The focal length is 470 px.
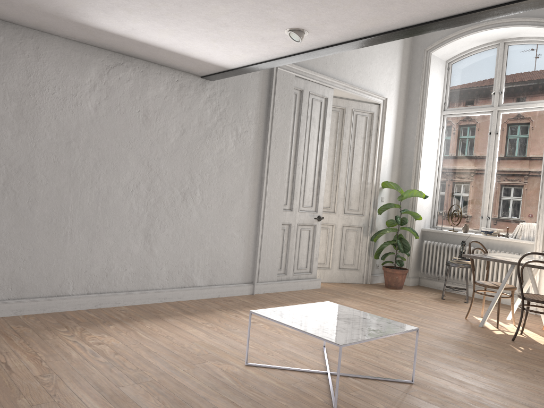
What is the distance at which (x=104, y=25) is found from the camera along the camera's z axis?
376 cm

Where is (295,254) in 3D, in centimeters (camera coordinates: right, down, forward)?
(32, 63, 635)

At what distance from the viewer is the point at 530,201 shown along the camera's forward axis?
22.2 feet

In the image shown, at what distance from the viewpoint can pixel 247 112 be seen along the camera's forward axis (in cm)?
561

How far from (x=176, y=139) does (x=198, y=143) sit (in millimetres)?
287

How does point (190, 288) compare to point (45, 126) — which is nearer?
point (45, 126)

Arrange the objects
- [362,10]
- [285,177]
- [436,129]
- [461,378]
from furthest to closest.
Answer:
[436,129] > [285,177] > [461,378] > [362,10]

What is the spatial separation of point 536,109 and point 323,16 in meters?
4.98

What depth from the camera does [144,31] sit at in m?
3.80

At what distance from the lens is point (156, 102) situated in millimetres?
4825

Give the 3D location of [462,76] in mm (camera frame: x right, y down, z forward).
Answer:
(3094, -2136, 7632)

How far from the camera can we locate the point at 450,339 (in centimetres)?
458

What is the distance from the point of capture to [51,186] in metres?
4.21

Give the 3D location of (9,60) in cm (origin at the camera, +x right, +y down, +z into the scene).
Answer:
(-218, -122, 392)

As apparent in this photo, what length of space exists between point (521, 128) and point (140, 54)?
216 inches

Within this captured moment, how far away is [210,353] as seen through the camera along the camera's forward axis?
140 inches

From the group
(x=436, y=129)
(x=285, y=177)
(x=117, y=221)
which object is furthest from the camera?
(x=436, y=129)

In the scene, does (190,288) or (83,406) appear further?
(190,288)

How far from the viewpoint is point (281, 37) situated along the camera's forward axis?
368cm

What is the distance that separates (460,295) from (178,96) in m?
5.08

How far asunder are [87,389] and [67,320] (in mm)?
1490

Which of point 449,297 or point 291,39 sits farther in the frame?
point 449,297

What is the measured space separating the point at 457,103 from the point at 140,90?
5.28 m
